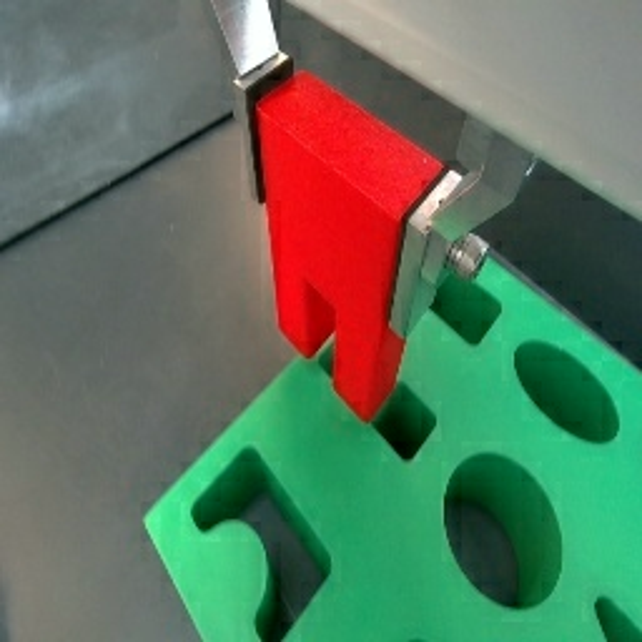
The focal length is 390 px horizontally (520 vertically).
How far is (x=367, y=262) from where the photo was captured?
0.126 meters

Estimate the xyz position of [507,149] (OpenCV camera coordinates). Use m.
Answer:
(0.042, -0.028, 0.083)

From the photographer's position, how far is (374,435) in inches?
7.96

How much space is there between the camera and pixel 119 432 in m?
0.260

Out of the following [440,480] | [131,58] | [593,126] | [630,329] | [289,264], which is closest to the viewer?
[593,126]

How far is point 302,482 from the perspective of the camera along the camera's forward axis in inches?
7.53

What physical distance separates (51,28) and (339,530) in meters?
0.415

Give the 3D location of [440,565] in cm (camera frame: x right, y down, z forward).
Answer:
(5.6, 8.1, 17.2)

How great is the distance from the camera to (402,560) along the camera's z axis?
174 millimetres

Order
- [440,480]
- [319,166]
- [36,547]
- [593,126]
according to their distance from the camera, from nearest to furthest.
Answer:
[593,126] → [319,166] → [440,480] → [36,547]

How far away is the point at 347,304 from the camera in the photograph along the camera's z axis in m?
0.148

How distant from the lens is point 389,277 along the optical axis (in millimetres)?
123

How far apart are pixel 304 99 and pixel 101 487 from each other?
21.7 centimetres

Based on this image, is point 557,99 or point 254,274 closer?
point 557,99

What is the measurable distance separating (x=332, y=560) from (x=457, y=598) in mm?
55

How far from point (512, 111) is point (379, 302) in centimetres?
6.9

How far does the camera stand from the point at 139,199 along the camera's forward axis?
0.371m

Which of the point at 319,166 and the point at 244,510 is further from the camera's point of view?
the point at 244,510

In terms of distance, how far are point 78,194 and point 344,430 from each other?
0.317 m

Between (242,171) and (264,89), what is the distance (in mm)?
267

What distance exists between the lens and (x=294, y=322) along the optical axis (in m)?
0.192

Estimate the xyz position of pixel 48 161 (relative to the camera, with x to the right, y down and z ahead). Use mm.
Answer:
(-243, -110, 356)

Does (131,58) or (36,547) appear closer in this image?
(36,547)
